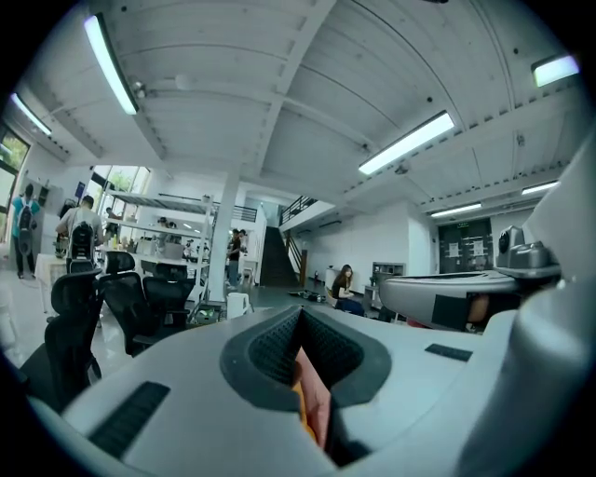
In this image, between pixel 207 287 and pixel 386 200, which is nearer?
pixel 207 287

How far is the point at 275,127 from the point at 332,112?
2.416 ft

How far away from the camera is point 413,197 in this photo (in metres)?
2.72

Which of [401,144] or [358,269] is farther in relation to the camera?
[358,269]

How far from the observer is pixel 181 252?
1788mm

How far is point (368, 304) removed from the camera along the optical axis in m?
3.18

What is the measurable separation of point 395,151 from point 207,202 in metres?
2.37

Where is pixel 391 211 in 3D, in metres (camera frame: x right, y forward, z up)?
(2.333, 3.175, 0.638)

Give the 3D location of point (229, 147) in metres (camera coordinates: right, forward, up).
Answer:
(-1.113, 1.880, 1.423)

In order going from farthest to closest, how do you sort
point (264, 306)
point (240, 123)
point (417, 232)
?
1. point (417, 232)
2. point (264, 306)
3. point (240, 123)

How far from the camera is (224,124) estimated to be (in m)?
1.42

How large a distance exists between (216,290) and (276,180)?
2220 mm

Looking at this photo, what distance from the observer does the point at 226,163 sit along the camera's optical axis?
2194 millimetres

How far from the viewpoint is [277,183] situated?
2.59 meters

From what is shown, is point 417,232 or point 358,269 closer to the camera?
point 417,232

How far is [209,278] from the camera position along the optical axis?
1971mm

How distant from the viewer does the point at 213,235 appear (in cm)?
205.8

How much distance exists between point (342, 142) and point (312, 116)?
21.88 inches

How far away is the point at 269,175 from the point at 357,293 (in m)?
3.85

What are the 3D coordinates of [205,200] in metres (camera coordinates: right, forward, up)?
(-1.293, 1.688, 0.499)

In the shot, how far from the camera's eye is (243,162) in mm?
2277

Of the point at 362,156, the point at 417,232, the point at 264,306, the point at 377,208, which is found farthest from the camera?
the point at 377,208

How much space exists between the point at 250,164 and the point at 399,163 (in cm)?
250.6
